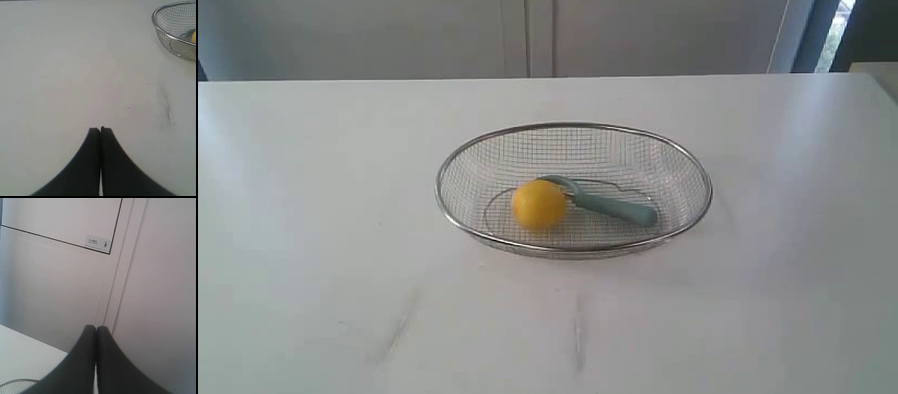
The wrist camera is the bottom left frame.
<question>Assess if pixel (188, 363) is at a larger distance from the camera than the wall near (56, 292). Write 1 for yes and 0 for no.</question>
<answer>0</answer>
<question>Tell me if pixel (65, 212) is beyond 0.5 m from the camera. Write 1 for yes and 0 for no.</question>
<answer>1</answer>
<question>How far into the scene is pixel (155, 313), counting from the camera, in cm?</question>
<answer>The camera is 95.5 cm from pixel (155, 313).</answer>
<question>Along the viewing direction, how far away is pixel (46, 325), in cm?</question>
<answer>It's about 121.8 cm away.</answer>
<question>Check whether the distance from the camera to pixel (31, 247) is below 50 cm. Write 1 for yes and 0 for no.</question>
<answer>0</answer>
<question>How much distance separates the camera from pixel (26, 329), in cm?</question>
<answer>128.1 cm.</answer>
